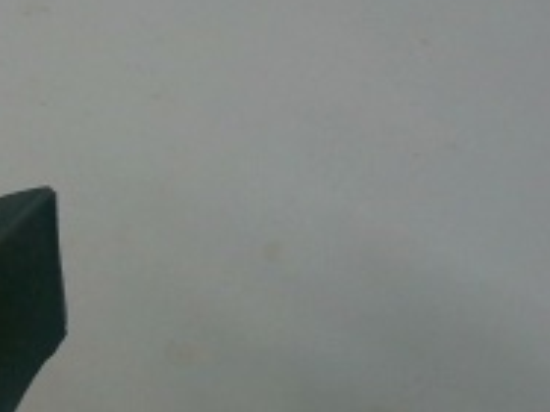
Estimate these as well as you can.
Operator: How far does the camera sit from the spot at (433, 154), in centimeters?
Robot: Approximately 22.5 centimeters.
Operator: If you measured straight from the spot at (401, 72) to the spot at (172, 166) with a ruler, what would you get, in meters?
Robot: Around 0.098 meters.
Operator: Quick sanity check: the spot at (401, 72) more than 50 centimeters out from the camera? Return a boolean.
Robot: False
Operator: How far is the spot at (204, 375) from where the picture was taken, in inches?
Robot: It's roughly 7.0 inches from the lens.
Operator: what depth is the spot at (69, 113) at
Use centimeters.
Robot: Roughly 23.3 centimeters.
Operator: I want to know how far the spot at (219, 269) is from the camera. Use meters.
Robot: Somewhere near 0.198 meters.
